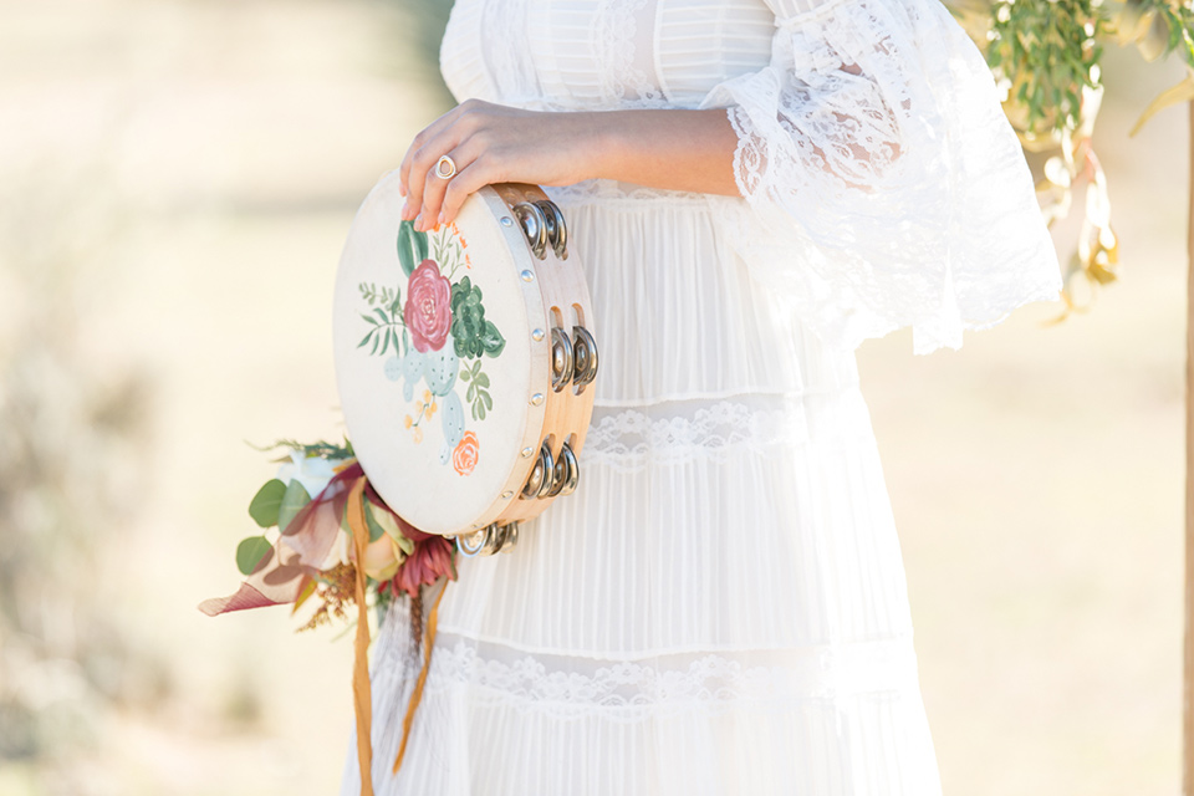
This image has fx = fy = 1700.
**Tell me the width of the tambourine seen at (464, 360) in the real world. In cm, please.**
24.4

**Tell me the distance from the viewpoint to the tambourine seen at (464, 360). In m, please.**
1.193

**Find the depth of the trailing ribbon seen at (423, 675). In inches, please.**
49.1

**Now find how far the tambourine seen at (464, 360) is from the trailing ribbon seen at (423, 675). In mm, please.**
239

